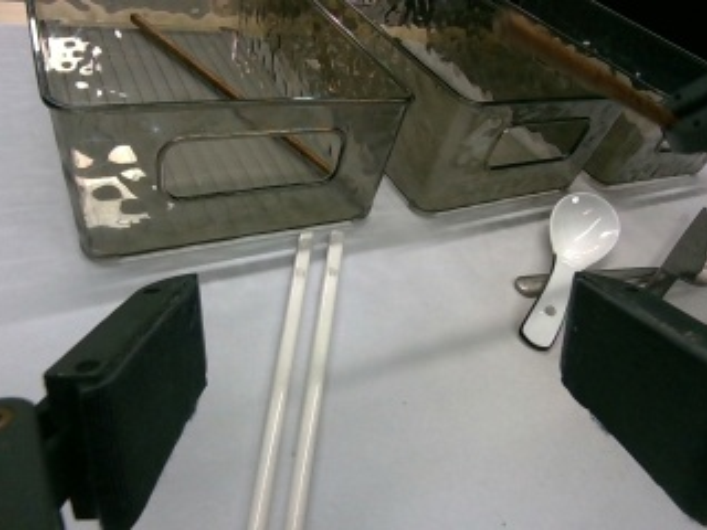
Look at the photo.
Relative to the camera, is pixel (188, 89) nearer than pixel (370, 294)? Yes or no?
no
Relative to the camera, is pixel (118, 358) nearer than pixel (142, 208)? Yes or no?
yes
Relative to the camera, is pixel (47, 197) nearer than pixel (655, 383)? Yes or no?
no
